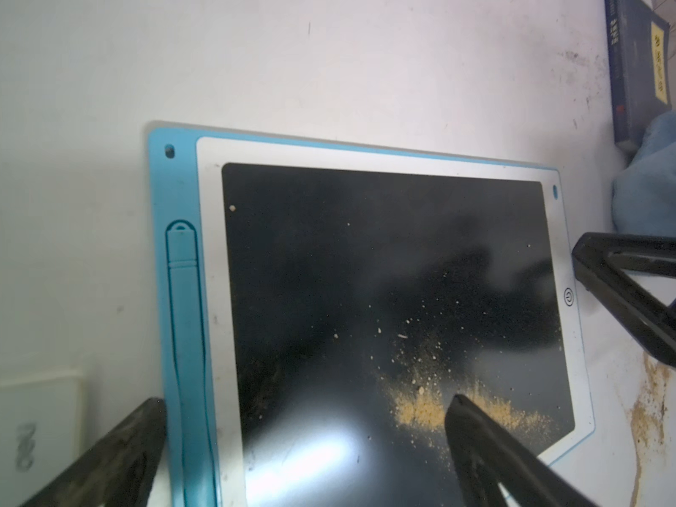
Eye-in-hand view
So how far away from us is the point at (249, 216) in this picture in millimetres? Format: JSON Answer: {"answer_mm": 109}
Camera distance of the point at (469, 126) in millimetres? Format: JSON Answer: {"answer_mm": 189}
How much more depth does the point at (608, 37) have than the point at (402, 300) in millimetres? Format: JSON Answer: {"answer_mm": 183}
Depth estimate for the point at (100, 421), please. [millimetres] Format: JSON Answer: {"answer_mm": 80}
Please identify which of the point at (290, 201) and the point at (152, 241) is nearest the camera. Format: JSON Answer: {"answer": "point at (152, 241)"}
Estimate the real-world distance between the point at (249, 216) and the point at (608, 37). [millimetres] Format: JSON Answer: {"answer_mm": 436}
